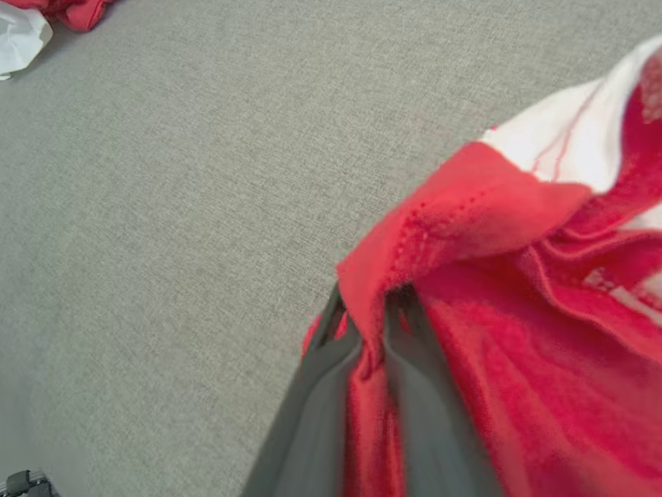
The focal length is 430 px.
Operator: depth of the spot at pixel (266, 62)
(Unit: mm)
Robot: Around 266 millimetres.
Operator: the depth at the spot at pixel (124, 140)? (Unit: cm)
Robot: It's 29.0 centimetres away.
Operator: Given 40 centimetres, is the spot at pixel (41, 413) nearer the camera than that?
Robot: yes
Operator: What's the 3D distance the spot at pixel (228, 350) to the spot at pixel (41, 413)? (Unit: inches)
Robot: My estimate is 5.0 inches.
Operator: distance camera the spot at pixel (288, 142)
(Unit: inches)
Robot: 9.1 inches from the camera.
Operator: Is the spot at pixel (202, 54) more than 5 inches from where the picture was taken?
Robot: yes
